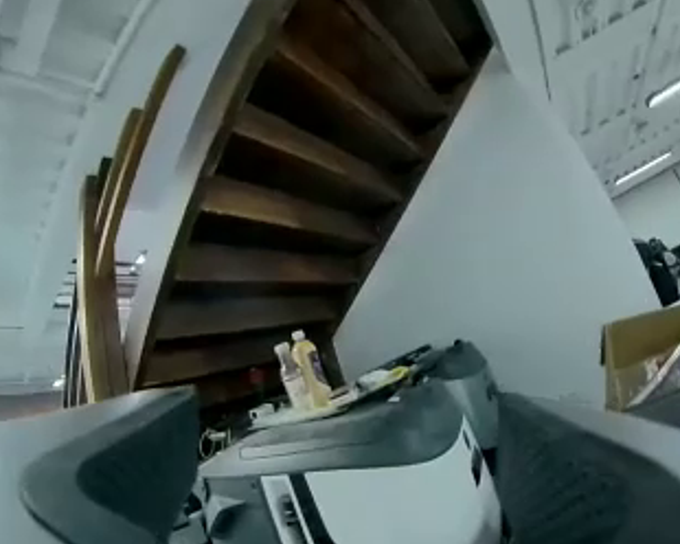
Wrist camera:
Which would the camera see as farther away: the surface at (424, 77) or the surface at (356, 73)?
I'd go with the surface at (424, 77).
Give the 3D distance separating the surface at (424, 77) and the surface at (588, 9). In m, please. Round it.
The distance is about 1.4 m.
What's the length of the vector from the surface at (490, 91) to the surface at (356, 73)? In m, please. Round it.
The distance is about 0.9 m.
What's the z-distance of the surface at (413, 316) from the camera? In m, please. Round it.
I'd say 1.9 m.
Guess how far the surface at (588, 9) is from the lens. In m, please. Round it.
The surface at (588, 9) sits about 1.5 m away.
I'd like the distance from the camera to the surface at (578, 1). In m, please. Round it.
About 1.4 m from the camera.
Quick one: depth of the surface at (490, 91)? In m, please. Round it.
It's 1.7 m away.
